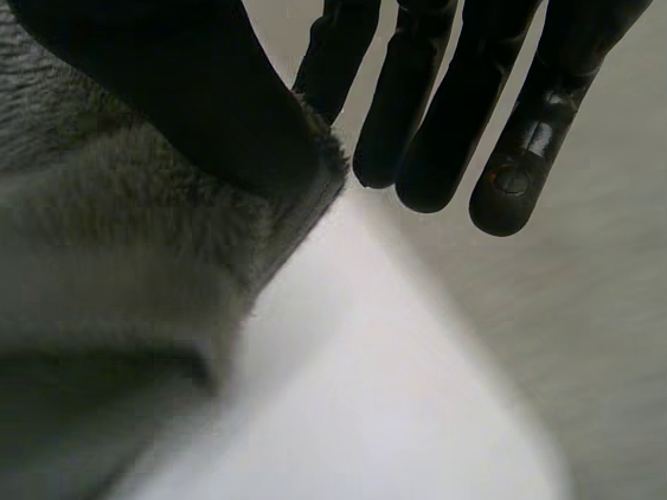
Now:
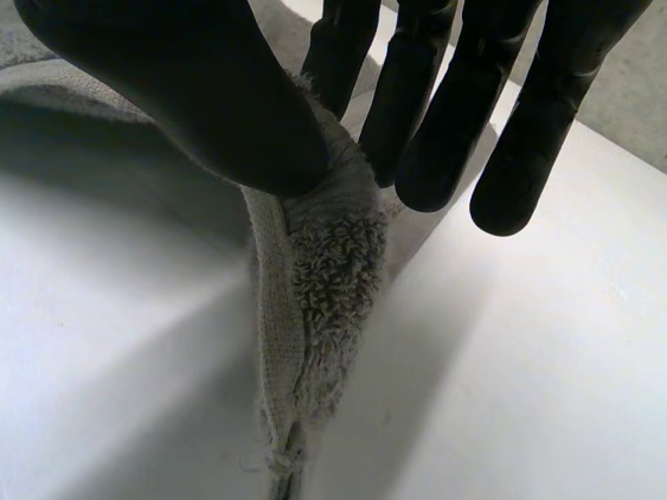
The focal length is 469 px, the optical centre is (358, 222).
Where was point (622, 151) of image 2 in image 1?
[410, 296]
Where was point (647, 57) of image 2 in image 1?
[453, 223]
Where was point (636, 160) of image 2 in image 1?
[418, 310]
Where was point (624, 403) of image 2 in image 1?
out of view
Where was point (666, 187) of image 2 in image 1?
[429, 347]
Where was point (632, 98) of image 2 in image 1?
[432, 253]
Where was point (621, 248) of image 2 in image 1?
[335, 424]
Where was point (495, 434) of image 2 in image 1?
out of view
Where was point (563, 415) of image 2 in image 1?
out of view
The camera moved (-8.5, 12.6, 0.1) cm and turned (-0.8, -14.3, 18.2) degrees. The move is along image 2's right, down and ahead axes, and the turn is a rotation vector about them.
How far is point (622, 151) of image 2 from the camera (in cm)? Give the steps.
Same point in image 1: (410, 296)
Lens distortion: small
Without the rotation = (410, 296) rotated by (0.8, 14.3, -18.2) degrees = (554, 254)
Disparity in y = 254 - 151 = 103 px
Pixels from centre = 254 - 222 = 32 px
Depth = (focal length × move down - pixels from centre × move ahead) / disparity = (469 × 12.6 - 32 × 0.1) / 103 = (5909.4 - 3.2) / 103 = 5906.2 / 103 = 57.3 cm
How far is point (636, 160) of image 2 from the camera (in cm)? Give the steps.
Same point in image 1: (418, 310)
Lens distortion: small
Without the rotation = (418, 310) rotated by (0.8, 14.3, -18.2) degrees = (567, 265)
Disparity in y = 265 - 160 = 105 px
Pixels from centre = 265 - 222 = 43 px
Depth = (focal length × move down - pixels from centre × move ahead) / disparity = (469 × 12.6 - 43 × 0.1) / 105 = (5909.4 - 4.3) / 105 = 5905.1 / 105 = 56.2 cm
